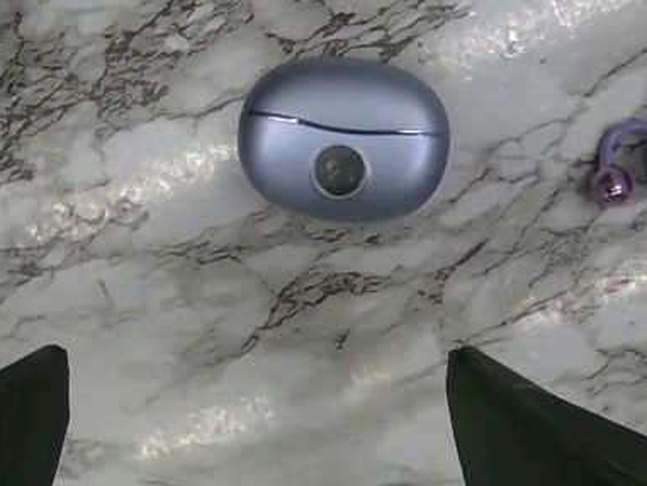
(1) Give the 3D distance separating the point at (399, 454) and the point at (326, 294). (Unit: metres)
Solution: 0.06 metres.
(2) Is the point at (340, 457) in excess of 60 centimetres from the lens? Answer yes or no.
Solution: No.
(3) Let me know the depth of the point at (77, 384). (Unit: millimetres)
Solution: 235 millimetres.
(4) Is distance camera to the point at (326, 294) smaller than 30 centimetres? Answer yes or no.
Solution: Yes.
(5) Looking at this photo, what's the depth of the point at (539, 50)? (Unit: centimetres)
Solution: 21 centimetres.
